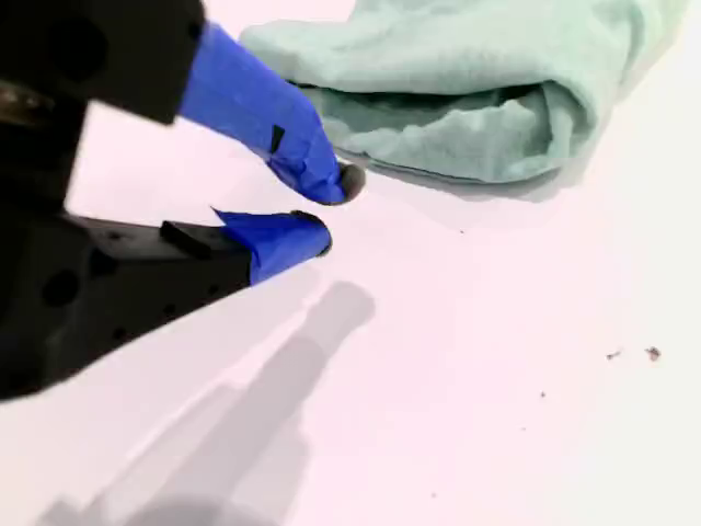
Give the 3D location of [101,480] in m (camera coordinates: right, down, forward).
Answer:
(-0.084, 0.077, 0.149)

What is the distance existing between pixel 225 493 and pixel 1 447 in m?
0.10

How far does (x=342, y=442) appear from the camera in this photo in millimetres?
129

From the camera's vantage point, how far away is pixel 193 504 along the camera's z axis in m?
0.13

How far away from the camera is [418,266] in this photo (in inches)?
6.38

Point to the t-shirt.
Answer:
(472, 98)

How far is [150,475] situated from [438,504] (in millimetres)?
89

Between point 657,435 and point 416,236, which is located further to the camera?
point 416,236

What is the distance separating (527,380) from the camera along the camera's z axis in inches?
4.81

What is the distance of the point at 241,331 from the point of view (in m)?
0.17

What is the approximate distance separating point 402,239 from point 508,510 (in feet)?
0.33

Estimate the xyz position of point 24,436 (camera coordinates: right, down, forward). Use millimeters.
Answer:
(-126, 73, 175)

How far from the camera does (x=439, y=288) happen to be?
15.2 cm

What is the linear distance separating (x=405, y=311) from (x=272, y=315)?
0.05 m

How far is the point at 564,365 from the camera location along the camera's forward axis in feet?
0.40

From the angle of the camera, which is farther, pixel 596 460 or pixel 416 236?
pixel 416 236

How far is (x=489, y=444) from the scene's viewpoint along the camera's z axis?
11.5 cm
